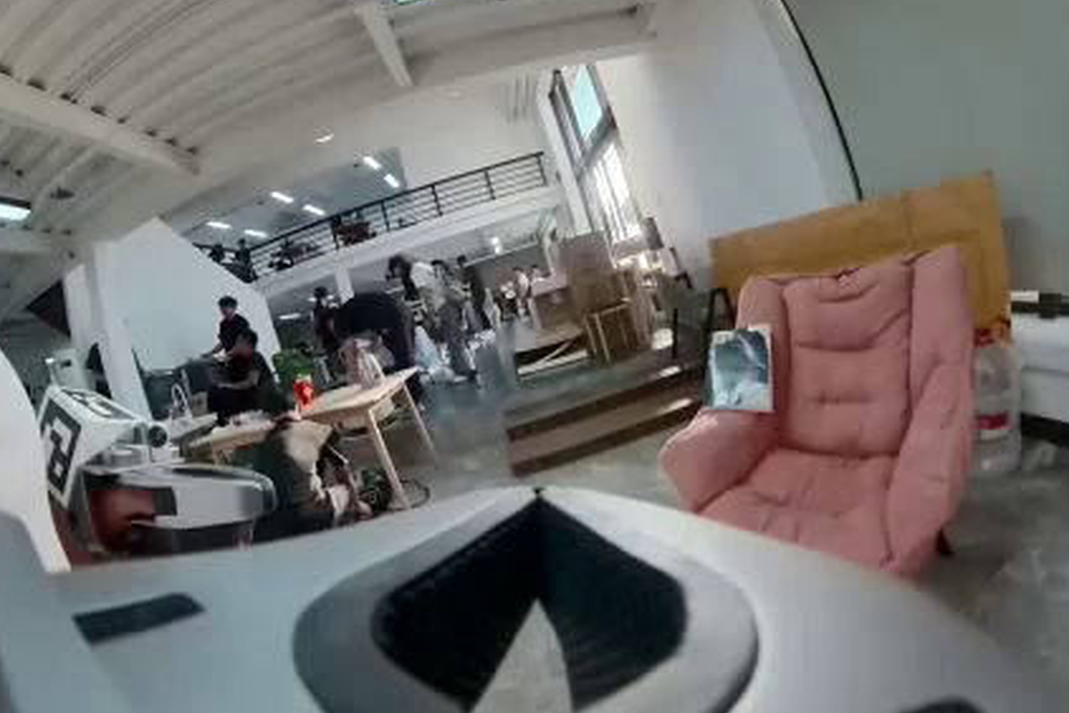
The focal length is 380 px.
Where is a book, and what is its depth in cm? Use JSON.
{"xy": [746, 372], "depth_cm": 93.2}
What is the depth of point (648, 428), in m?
2.154
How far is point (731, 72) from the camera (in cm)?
197.0
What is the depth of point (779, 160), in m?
1.880
